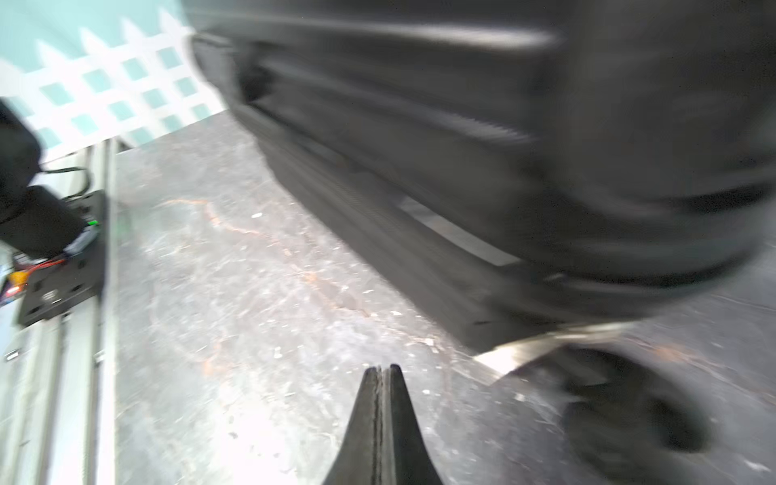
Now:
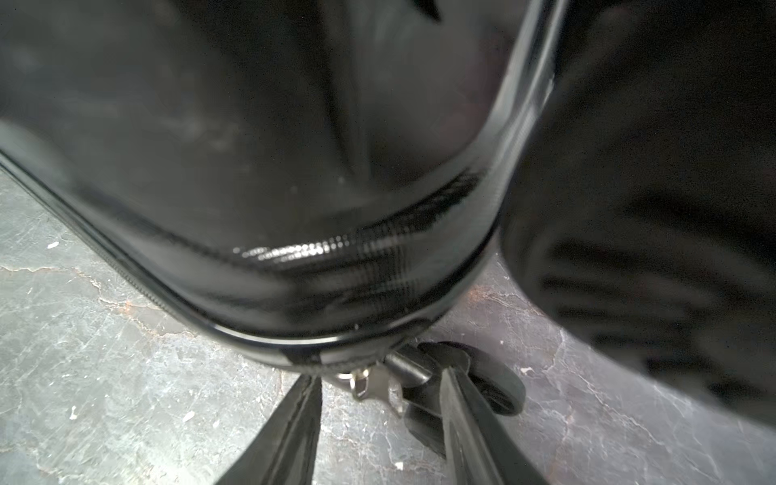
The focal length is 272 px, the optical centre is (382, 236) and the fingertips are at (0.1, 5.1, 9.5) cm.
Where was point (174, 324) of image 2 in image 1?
[350, 300]
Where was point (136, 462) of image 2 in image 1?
[326, 410]
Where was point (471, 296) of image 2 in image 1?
[664, 354]
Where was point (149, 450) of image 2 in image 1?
[335, 404]
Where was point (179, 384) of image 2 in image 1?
[355, 354]
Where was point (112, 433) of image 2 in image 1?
[306, 379]
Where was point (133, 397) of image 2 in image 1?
[320, 355]
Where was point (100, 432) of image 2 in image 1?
[298, 375]
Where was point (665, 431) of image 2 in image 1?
out of view
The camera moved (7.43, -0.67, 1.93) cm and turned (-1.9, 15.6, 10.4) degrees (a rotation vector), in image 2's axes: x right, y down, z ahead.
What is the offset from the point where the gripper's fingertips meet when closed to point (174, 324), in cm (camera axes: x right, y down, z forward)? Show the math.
Same point in image 1: (350, 300)
Lens distortion: small
Without the rotation = (350, 300) rotated by (1.9, -15.6, -10.4) degrees = (284, 306)
Parallax in x = 284 - 174 = 110 px
Pixels from centre = 284 - 382 = -98 px
Depth = (focal length × move right - pixels from centre × move ahead) / parallax = (272 × 7.43 - (-98) × 1.93) / 110 = (2020.96 - (-189.14)) / 110 = 2210.1 / 110 = 20.1 cm
Right of the camera ≈ -15.4 cm
Down from the camera ≈ 6.1 cm
From the fingertips = (right, down, depth) - fingertips = (-15.4, 6.1, 20.1) - (0.1, 5.1, 9.5) = (-15.5, 1.0, 10.6) cm
Is that point where the fingertips would close? no
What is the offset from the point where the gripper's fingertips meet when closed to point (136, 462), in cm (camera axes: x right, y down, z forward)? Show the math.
Same point in image 1: (326, 410)
Lens distortion: small
Without the rotation = (326, 410) rotated by (1.9, -15.6, -10.4) degrees = (280, 426)
Parallax in x = 280 - 136 = 144 px
Pixels from centre = 280 - 382 = -102 px
Depth = (focal length × move right - pixels from centre × move ahead) / parallax = (272 × 7.43 - (-102) × 1.93) / 144 = (2020.96 - (-196.86)) / 144 = 2217.82 / 144 = 15.4 cm
Right of the camera ≈ -13.9 cm
Down from the camera ≈ 12.0 cm
From the fingertips = (right, down, depth) - fingertips = (-13.9, 12.0, 15.4) - (0.1, 5.1, 9.5) = (-14.0, 6.9, 5.9) cm
Is that point where the fingertips would close? no
